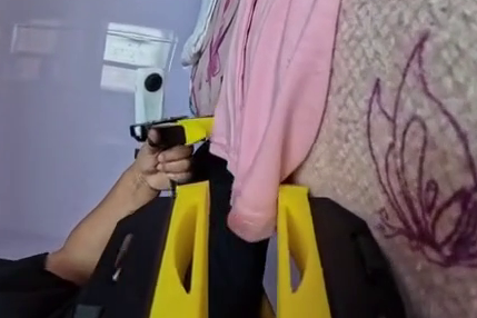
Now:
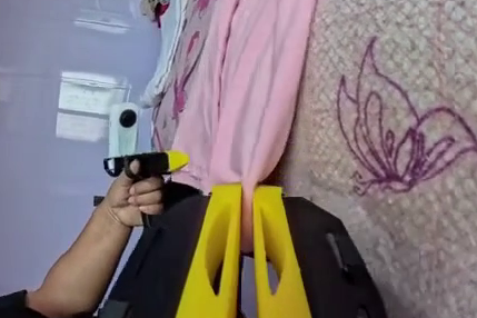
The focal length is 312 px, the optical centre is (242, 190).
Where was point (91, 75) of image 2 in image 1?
[137, 27]
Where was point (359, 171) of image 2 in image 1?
[387, 211]
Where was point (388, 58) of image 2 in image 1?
[445, 72]
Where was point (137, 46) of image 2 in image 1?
out of view
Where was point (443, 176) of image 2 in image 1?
out of view
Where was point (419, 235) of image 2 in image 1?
out of view
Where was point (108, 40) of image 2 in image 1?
out of view
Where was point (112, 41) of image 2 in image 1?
out of view
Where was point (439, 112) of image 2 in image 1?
out of view
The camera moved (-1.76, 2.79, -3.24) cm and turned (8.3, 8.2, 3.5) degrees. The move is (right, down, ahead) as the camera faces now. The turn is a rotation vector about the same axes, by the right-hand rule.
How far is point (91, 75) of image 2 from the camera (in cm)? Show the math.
Same point in image 1: (137, 27)
Lens distortion: too large to triangulate
Depth by eye ≈ 265.2 cm
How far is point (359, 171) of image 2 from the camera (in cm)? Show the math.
Same point in image 1: (387, 211)
Lens distortion: too large to triangulate
Depth by eye ≈ 13.4 cm
